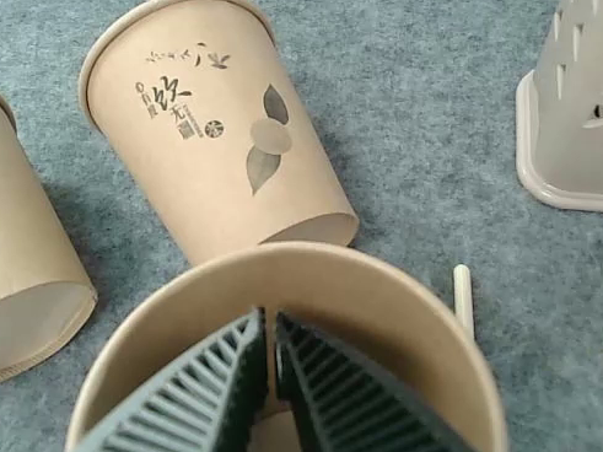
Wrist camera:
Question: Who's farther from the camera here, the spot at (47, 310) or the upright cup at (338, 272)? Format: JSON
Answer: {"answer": "spot at (47, 310)"}

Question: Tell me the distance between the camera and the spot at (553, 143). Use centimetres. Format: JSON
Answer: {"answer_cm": 19.4}

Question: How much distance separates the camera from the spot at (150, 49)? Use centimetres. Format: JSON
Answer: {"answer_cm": 17.5}

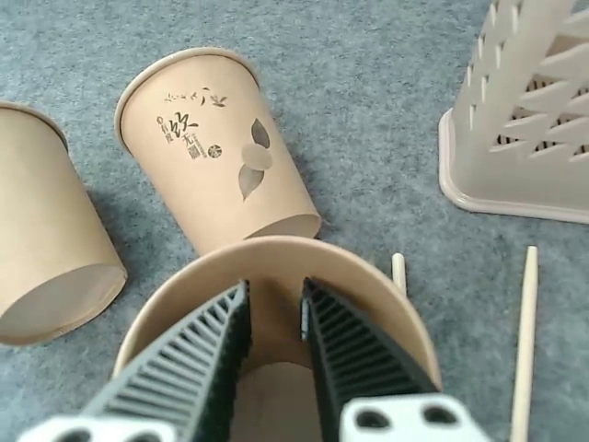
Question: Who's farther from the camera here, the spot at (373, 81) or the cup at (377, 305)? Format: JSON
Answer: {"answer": "spot at (373, 81)"}

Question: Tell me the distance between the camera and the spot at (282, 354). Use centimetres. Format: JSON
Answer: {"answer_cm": 16.7}

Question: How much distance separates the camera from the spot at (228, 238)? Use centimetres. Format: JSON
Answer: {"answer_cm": 16.0}

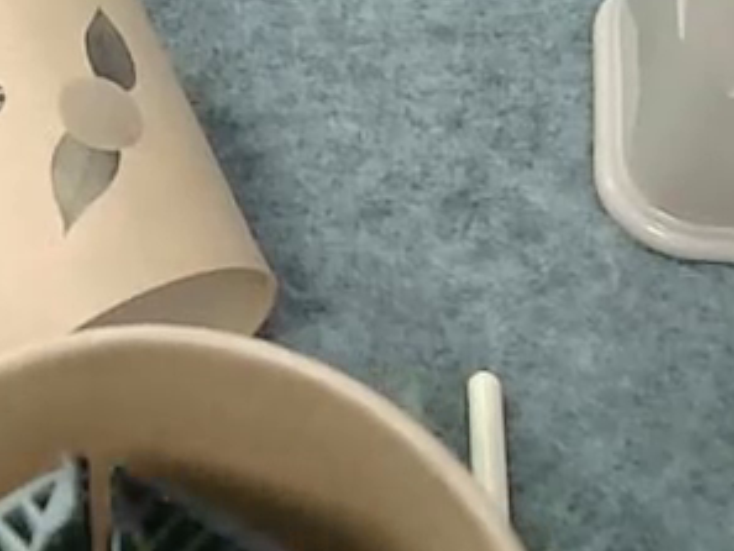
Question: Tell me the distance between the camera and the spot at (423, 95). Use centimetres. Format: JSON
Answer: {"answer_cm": 24.5}

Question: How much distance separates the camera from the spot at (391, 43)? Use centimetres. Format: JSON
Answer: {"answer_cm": 25.2}

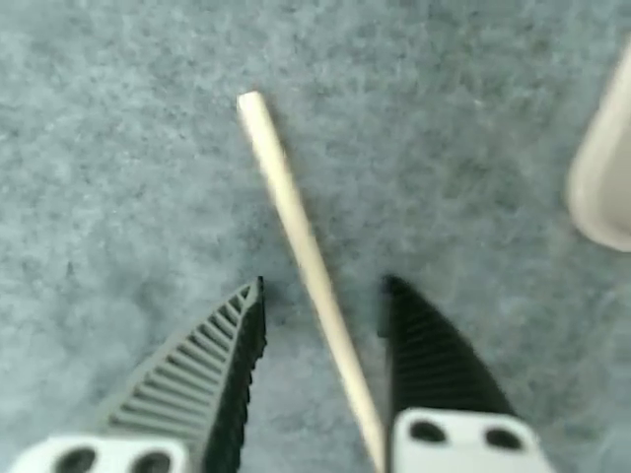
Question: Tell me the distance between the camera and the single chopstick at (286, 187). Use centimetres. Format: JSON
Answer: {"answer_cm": 11.2}

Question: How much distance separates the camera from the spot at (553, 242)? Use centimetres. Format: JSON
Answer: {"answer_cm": 12.0}

